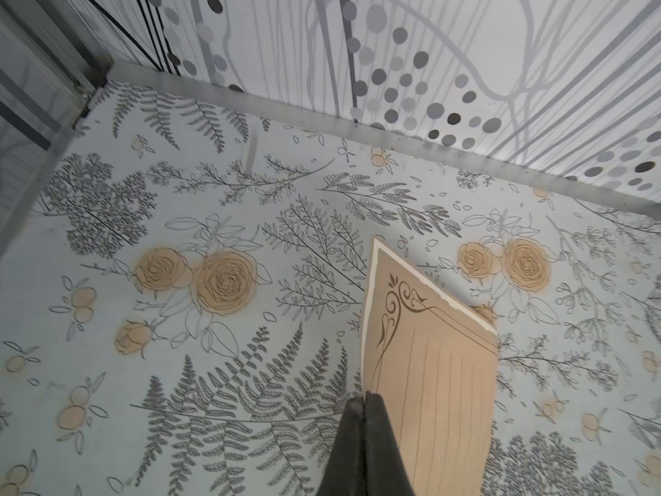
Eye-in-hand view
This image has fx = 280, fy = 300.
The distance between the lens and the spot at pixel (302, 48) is 20.9 cm.
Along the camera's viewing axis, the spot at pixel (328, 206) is 22.1 cm out.
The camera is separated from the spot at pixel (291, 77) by 23.0 cm.
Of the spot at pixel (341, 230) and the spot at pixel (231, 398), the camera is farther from the spot at pixel (341, 230).
